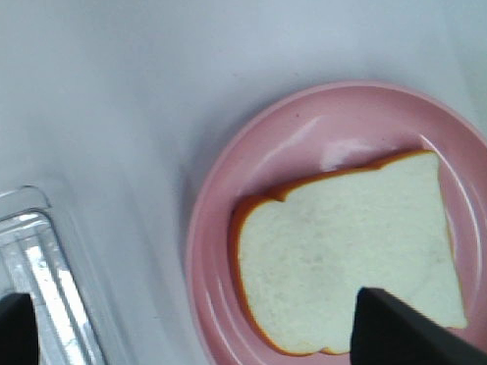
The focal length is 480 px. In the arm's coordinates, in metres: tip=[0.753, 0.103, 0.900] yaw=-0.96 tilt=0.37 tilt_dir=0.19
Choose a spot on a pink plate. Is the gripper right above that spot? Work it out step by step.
Pink plate: pixel (336, 126)
Spot straight below the gripper: (143, 243)
Offset right in the image ≈ 0.115 m
Offset up in the image ≈ 0.071 m
Image right, in the arm's axes = (cos(yaw), sin(yaw)) = (cos(-0.96), sin(-0.96)) = (0.574, -0.819)
Image up, in the arm's axes = (-sin(yaw), cos(yaw)) = (0.819, 0.574)
Move = offset right × image right + offset up × image up = 0.115 × (0.574, -0.819) + 0.071 × (0.819, 0.574) = (0.124, -0.053) m
New position = tip + move = (0.753, 0.103) + (0.124, -0.053) = (0.877, 0.050) m
Distance to move = √(0.124² + (-0.053)²) = 0.135 m
Lined up (within 0.02 m)? 0.135 ≥ 0.02, so no
